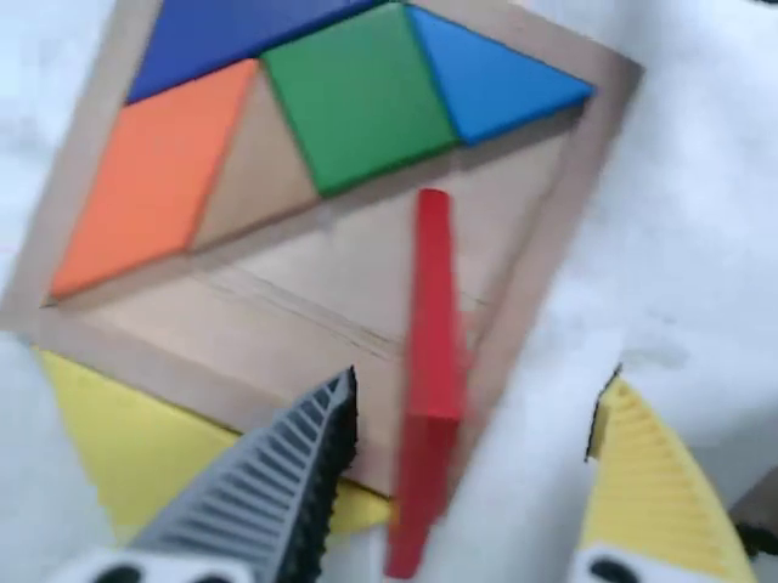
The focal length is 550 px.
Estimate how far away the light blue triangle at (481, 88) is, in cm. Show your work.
Physical size ≈ 2.5 cm
Endpoints: (459, 136), (502, 43)
Apparent size = √((502 − 459)² + (136 − 43)²) = 102 px
Distance = focal length × physical size ÷ apparent size = 550 × 2.5 ÷ 102 = 13.5 cm
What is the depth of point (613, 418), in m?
0.104
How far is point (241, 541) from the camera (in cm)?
8.0
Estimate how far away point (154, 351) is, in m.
0.144
